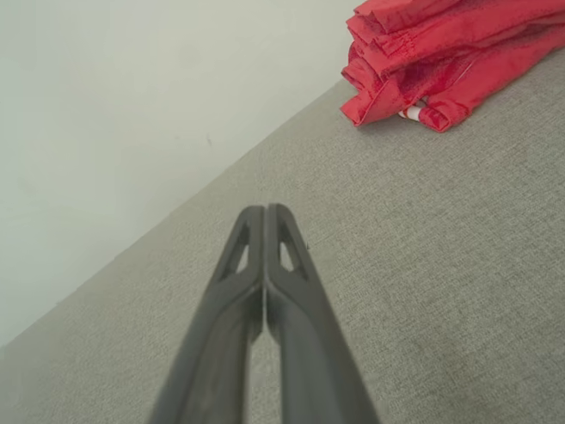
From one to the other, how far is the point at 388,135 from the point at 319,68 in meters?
0.348

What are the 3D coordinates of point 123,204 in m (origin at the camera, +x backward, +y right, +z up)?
(-0.705, -0.268, 0.014)

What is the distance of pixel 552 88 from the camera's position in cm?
24.8

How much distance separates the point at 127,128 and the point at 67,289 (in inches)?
13.35

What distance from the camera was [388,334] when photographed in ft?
0.683

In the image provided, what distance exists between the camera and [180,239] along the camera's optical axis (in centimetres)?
43.3

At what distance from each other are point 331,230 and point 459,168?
0.291 feet

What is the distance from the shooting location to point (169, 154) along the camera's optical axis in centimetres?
67.2

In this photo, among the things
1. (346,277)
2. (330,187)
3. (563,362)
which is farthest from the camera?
(330,187)

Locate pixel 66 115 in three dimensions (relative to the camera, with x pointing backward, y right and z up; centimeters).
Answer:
(-62.9, -32.7, 14.6)

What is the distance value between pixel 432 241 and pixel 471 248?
2.2 cm

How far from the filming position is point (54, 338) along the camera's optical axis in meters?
0.467

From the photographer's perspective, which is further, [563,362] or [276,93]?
[276,93]

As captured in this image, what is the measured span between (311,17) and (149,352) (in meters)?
0.491

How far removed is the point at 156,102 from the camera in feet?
2.072

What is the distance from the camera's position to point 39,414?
14.46 inches

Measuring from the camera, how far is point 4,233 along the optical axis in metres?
0.711

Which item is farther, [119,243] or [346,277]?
[119,243]

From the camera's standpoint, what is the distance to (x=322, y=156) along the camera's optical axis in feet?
1.182

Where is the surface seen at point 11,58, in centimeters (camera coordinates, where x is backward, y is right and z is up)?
(-58.3, -38.5, 21.8)

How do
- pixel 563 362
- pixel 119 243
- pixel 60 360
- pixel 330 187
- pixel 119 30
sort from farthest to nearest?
pixel 119 243, pixel 119 30, pixel 60 360, pixel 330 187, pixel 563 362

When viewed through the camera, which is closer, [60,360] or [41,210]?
[60,360]

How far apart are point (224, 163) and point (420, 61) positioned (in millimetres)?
444
